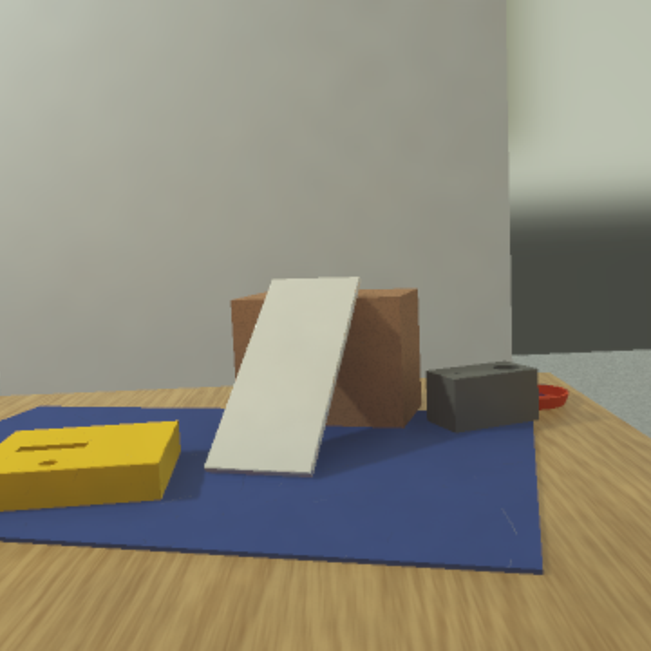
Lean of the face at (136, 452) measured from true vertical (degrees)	90 deg
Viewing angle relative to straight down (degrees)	83 deg
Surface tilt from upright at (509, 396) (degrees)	0 deg
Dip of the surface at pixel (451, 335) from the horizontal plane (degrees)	90 deg
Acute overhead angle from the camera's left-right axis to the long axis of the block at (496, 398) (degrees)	21 deg
